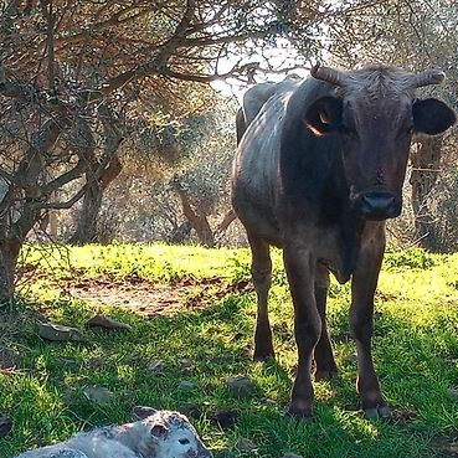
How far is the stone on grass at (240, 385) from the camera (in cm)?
635.2
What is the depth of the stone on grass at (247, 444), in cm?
523.4
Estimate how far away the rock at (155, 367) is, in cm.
696.5
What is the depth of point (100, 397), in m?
6.016
